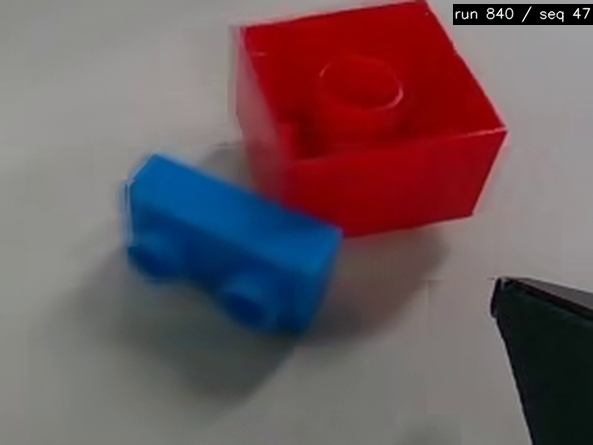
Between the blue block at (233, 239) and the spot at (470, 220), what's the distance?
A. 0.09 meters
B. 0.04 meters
B
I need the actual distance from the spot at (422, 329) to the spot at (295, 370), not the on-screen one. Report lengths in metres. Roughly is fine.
0.02 meters.
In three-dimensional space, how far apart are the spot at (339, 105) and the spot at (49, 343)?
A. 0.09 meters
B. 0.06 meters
B
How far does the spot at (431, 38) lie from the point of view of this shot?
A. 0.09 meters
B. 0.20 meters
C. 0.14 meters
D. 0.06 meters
C
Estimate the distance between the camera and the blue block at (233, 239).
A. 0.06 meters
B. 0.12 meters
B
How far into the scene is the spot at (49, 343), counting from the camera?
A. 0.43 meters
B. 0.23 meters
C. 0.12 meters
C
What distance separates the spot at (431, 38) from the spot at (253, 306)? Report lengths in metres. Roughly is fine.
0.05 meters.
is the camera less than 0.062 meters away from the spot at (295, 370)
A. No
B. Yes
A
